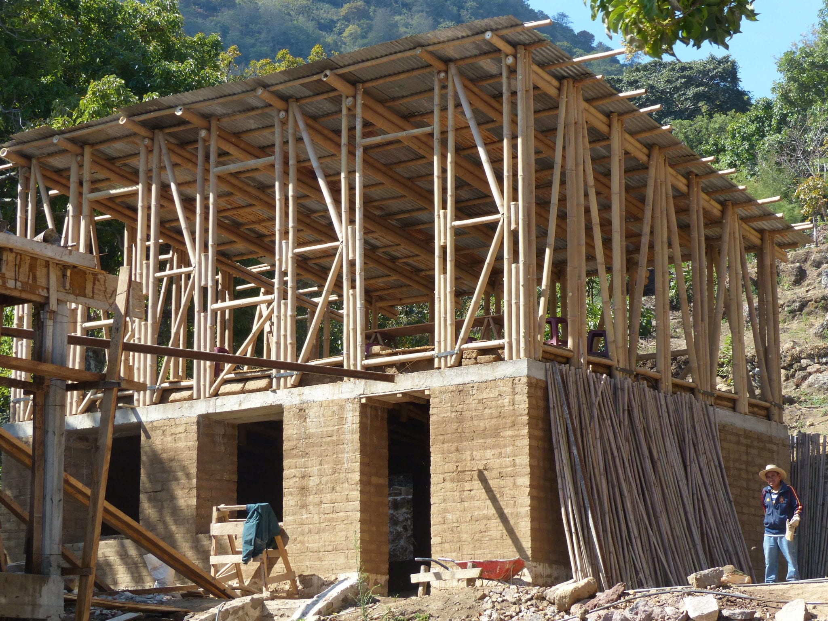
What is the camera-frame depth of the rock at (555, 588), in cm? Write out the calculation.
Edges: (573, 579), (551, 603)
Actual size across the view ≈ 40.0 cm
Apparent size = √((573 - 551)² + (603 - 579)²) = 33 px
Focal length ≈ 1180 px
Depth = focal length · actual size / apparent size = 1180 · 40.0 / 33 = 1430.3 cm
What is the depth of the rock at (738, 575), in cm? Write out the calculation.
Edges: (721, 577), (751, 581)
Actual size across the view ≈ 35.8 cm
Apparent size = √((751 - 721)² + (581 - 577)²) = 30 px
Depth = focal length · actual size / apparent size = 1180 · 35.8 / 30 = 1408.1 cm
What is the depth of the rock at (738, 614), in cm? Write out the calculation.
Edges: (720, 614), (755, 614)
Actual size across the view ≈ 35.9 cm
Apparent size = 755 - 720 = 35 px
Depth = focal length · actual size / apparent size = 1180 · 35.9 / 35 = 1210.3 cm
